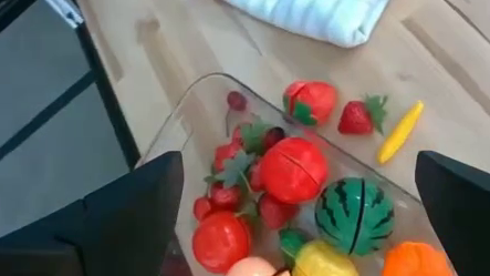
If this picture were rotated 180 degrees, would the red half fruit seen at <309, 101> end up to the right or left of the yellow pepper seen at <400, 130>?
Right

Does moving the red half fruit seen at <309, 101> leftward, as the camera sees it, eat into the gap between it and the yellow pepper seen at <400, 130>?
No

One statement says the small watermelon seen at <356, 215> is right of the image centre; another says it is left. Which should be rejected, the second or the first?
The second

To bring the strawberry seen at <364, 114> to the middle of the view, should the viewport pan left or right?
Right

